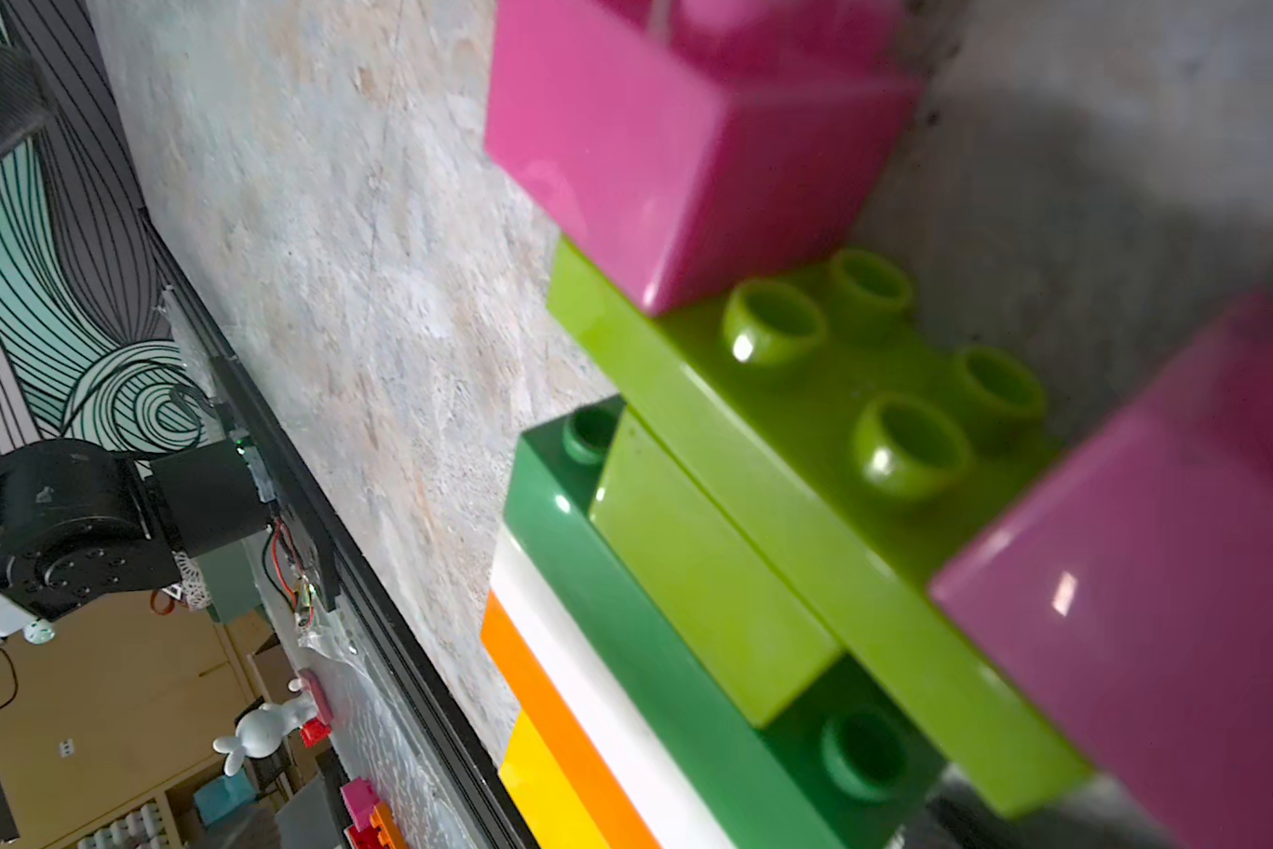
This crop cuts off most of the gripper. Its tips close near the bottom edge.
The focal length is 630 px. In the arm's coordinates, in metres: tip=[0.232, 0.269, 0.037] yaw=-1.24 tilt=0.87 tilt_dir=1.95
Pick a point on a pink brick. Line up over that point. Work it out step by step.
Pink brick: at (700, 108)
Going straight down, the gripper lands at: (629, 802)
Offset right in the picture: about 0.006 m
Offset up in the picture: about 0.090 m
Picture right, in the arm's axes = (cos(yaw), sin(yaw)) = (cos(-1.24), sin(-1.24)) = (0.325, -0.946)
Picture up, in the arm's axes = (-sin(yaw), cos(yaw)) = (0.946, 0.325)
Move = offset right * picture right + offset up * picture up = 0.006 * (0.325, -0.946) + 0.090 * (0.946, 0.325) = (0.087, 0.024) m
Target = tip + move = (0.232, 0.269) + (0.087, 0.024) = (0.319, 0.293) m
Length of the move = sqrt(0.087^2 + 0.024^2) = 0.090 m
Lined up already (within 0.02 m)? 0.090 >= 0.02, so no
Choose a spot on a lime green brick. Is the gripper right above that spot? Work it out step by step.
Lime green brick: at (861, 446)
Going straight down, the gripper lands at: (629, 802)
Offset right in the picture: about 0.022 m
Offset up in the picture: about 0.067 m
Picture right, in the arm's axes = (cos(yaw), sin(yaw)) = (cos(-1.24), sin(-1.24)) = (0.325, -0.946)
Picture up, in the arm's axes = (-sin(yaw), cos(yaw)) = (0.946, 0.325)
Move = offset right * picture right + offset up * picture up = 0.022 * (0.325, -0.946) + 0.067 * (0.946, 0.325) = (0.071, 0.001) m
Target = tip + move = (0.232, 0.269) + (0.071, 0.001) = (0.303, 0.270) m
Length of the move = sqrt(0.071^2 + 0.001^2) = 0.071 m
Lined up (within 0.02 m)? 0.071 >= 0.02, so no
